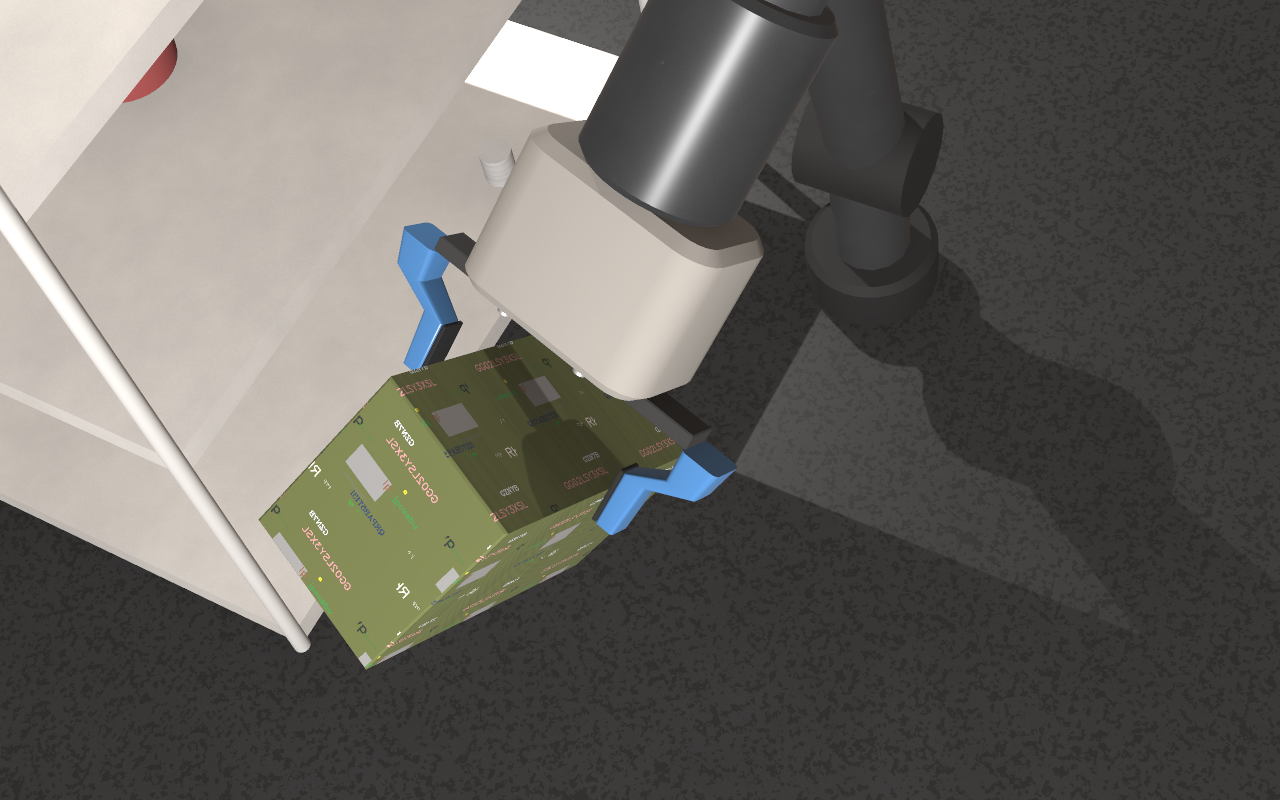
estimated 3D distance, the box at (457, 493) to the surface at (457, 170) = 525 millimeters
the cap at (496, 160) depth (from camera) = 1065 millimeters
line length the surface at (113, 476) to the cap at (496, 160) = 271 millimeters
estimated depth of the surface at (457, 170) = 1093 millimeters
the surface at (761, 370)–the surface at (467, 206) distance = 199 millimeters
camera proximity the surface at (20, 417) vs the box at (457, 493) = the box at (457, 493)
depth to the surface at (467, 206) = 1079 millimeters
